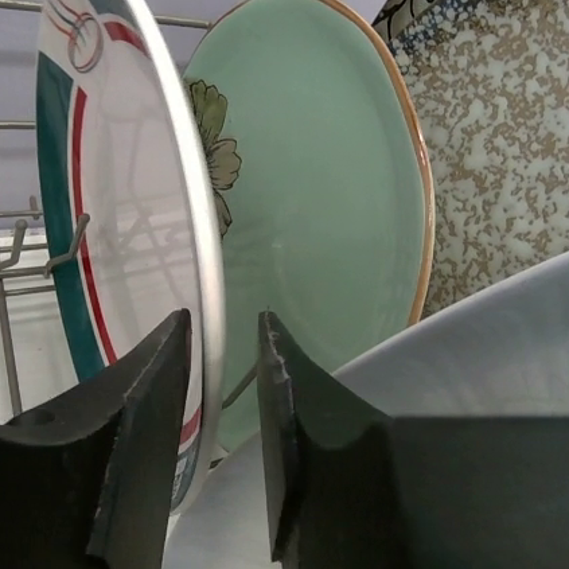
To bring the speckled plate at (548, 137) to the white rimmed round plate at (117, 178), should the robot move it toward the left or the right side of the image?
Left.

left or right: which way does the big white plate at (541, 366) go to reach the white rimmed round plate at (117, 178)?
Left.

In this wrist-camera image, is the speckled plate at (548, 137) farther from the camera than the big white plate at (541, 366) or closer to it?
Farther.

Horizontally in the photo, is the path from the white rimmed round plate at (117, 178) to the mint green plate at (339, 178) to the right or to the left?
Right.

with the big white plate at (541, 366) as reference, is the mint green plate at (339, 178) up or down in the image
Up.

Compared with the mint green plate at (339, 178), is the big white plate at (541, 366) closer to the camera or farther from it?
Closer.

